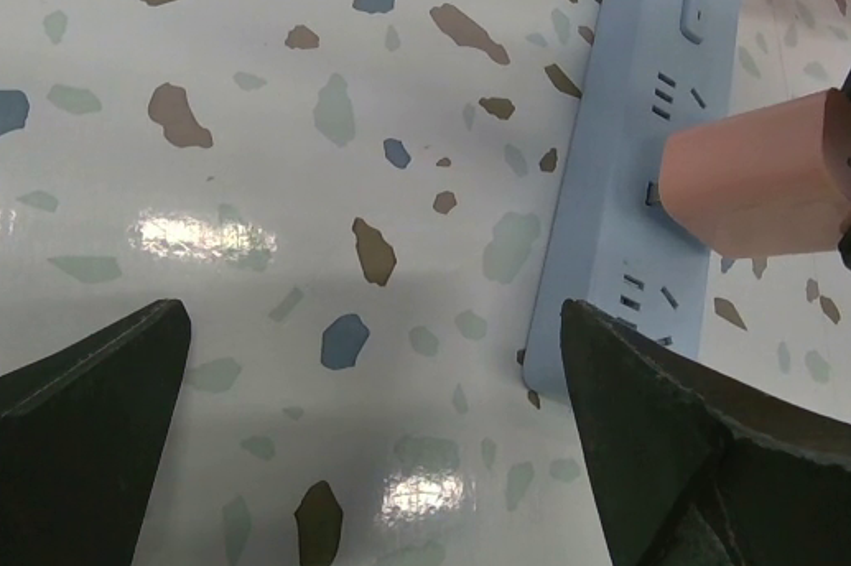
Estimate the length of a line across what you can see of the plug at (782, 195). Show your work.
True size: about 3.9 cm
Endpoints: (758, 110), (799, 254)
Size in the image = sqrt((799 - 758)^2 + (254 - 110)^2) = 150 px
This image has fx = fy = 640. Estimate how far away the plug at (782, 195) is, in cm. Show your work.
Distance = focal length * true size / size in the image = 640 * 3.9 / 150 = 16.6 cm
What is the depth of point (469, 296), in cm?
19.0
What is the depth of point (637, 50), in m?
0.205
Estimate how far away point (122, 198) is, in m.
0.154
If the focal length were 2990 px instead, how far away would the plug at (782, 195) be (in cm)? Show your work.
Distance = focal length * true size / size in the image = 2990 * 3.9 / 150 = 77.7 cm
